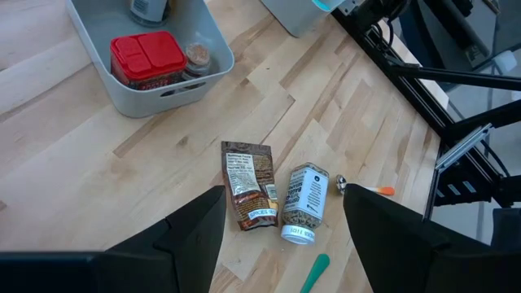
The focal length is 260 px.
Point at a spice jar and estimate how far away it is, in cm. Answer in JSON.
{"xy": [303, 212], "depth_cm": 34.6}
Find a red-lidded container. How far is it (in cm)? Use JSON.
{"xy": [147, 55], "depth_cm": 26.1}
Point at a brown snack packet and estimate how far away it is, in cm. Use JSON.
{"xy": [248, 175], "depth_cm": 36.4}
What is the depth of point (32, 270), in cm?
3.6
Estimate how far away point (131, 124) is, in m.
0.316
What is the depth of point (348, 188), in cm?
10.5
